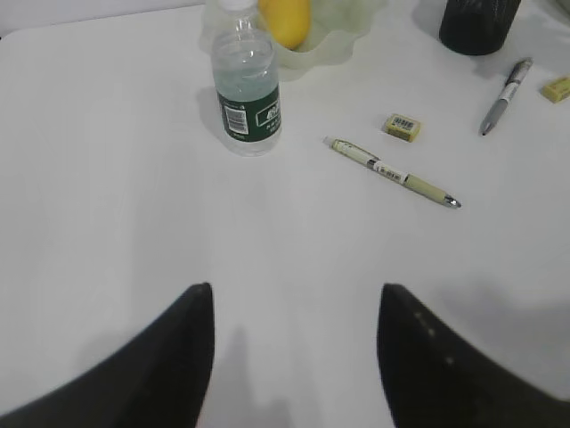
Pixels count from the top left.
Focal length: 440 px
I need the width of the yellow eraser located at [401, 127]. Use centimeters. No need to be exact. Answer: around 3 cm
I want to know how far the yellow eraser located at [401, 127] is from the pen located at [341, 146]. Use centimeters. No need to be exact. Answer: around 7 cm
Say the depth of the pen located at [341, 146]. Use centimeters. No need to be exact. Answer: around 45 cm
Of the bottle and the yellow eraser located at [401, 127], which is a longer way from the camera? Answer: the yellow eraser
